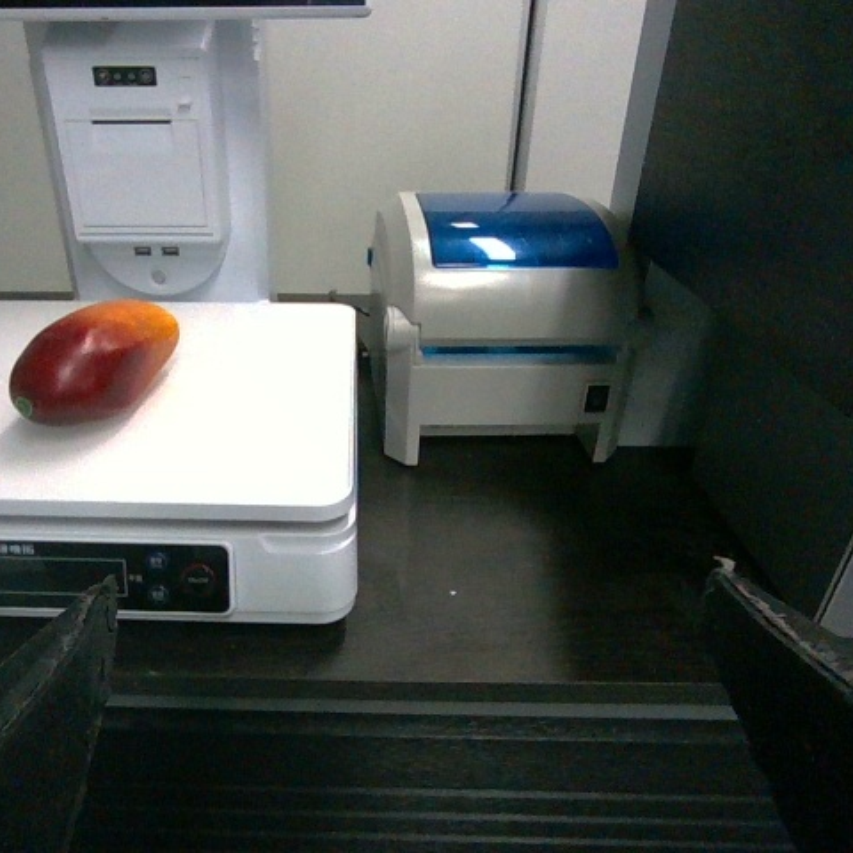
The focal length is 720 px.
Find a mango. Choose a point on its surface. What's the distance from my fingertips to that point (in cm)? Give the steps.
Where the fingertips would meet: pixel (398, 604), depth ~ 10.1 cm
Mango: pixel (93, 361), depth ~ 37.8 cm
Forward = object depth - fingertip depth = 37.8 - 10.1 = 27.7 cm
Right of the fingertips ~ -13.6 cm
Down from the fingertips ~ -6.5 cm
Straight-line distance = sqrt(forward**2 + right**2 + down**2) = sqrt(27.7**2 + (-13.6)**2 + (-6.5)**2) = 31.5 cm
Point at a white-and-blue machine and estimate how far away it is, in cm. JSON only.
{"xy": [510, 322], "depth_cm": 48.1}
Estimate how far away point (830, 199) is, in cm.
28.0
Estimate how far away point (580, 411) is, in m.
0.514
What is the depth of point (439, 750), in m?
0.386
